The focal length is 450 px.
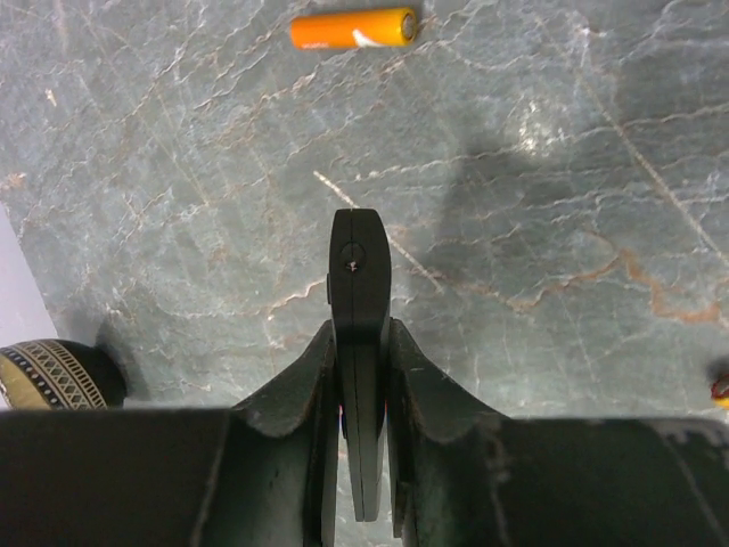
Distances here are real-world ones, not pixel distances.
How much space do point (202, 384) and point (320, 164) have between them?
7.66 inches

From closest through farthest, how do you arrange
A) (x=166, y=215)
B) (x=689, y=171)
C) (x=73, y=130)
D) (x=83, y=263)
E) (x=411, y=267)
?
(x=689, y=171), (x=411, y=267), (x=166, y=215), (x=73, y=130), (x=83, y=263)

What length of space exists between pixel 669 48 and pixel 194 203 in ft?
0.671

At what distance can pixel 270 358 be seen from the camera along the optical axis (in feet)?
0.801

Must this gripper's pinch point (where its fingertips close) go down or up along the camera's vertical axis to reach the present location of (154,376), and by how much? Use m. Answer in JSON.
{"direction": "down", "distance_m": 0.058}

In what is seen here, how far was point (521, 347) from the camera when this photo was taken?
0.158m

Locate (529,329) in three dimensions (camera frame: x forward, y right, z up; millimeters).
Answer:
(154, 54, -19)

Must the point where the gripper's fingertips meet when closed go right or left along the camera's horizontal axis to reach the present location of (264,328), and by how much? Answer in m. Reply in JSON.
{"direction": "left", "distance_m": 0.054}

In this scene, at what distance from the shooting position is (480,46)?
12.8 cm

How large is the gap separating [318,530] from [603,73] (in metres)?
0.124

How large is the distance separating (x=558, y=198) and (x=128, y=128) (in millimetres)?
219

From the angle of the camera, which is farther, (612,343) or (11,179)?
(11,179)

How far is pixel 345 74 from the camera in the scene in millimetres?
155

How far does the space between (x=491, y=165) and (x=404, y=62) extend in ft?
0.142

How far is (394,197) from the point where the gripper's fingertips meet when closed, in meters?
0.051

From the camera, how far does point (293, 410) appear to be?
7.9 centimetres

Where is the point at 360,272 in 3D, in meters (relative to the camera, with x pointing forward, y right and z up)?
(0.102, -0.003, 0.000)

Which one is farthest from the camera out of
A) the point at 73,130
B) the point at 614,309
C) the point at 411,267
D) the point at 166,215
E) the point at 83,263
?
the point at 83,263

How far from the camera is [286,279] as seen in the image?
0.697 feet

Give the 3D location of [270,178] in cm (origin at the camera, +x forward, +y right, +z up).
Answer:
(19.3, -4.4, 4.2)

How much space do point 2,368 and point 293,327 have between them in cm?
25.0

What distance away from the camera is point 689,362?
130 millimetres

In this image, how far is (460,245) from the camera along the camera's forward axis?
0.512ft

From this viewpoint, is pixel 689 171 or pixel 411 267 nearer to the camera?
pixel 689 171

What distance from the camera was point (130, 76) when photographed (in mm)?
219

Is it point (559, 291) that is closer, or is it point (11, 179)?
point (559, 291)

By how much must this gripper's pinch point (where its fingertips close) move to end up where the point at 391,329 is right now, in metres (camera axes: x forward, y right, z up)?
(-0.014, 0.008, 0.003)
